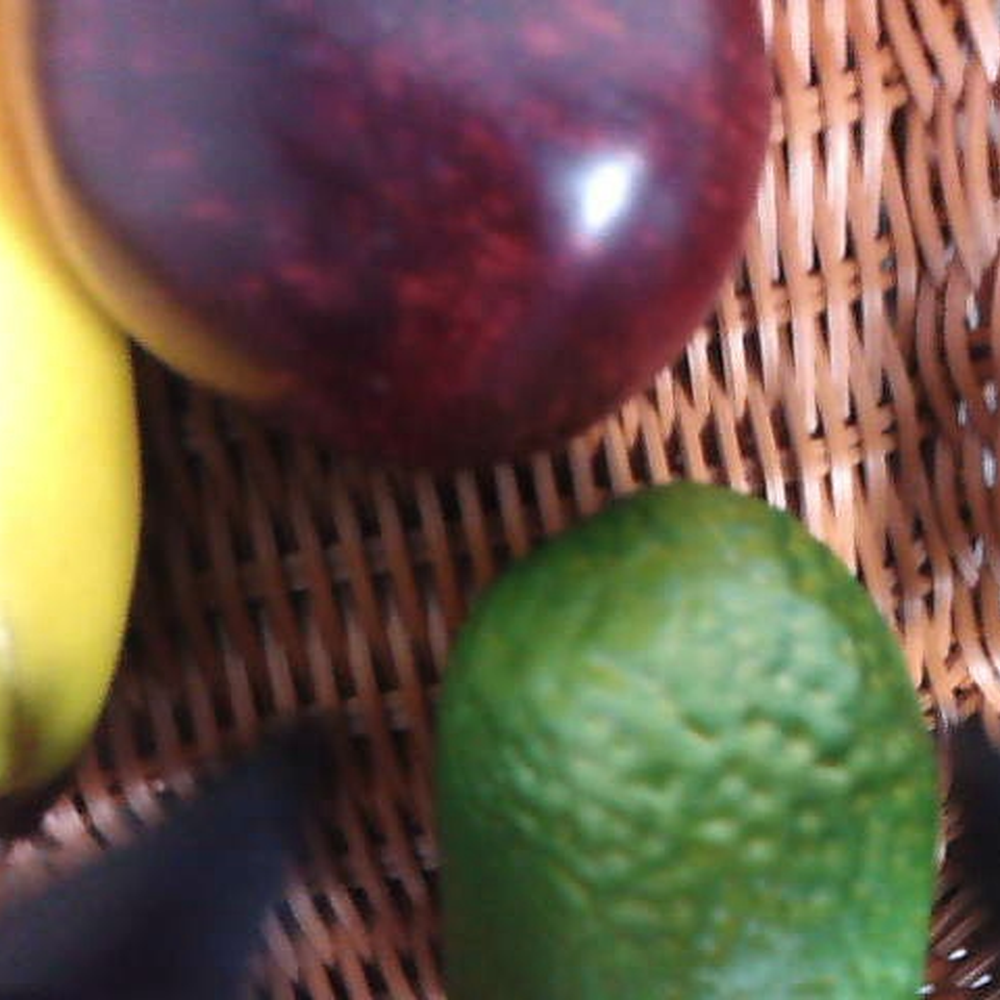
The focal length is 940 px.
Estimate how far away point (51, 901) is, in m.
0.08
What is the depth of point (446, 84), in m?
0.07
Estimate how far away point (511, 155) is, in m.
0.07
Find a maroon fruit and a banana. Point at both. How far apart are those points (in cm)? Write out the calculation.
Maroon fruit: pixel (432, 228), depth: about 7.1 cm
Banana: pixel (42, 417), depth: about 9.0 cm
Offset in the image plane: about 4.3 cm
Depth offset = 9.0 - 7.1 = 1.9 cm
Distance = sqrt(offset in the image plane^2 + depth offset^2) = sqrt(4.3^2 + 1.9^2) = 4.7 cm
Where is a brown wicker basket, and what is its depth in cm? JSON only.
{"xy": [986, 353], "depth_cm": 12.9}
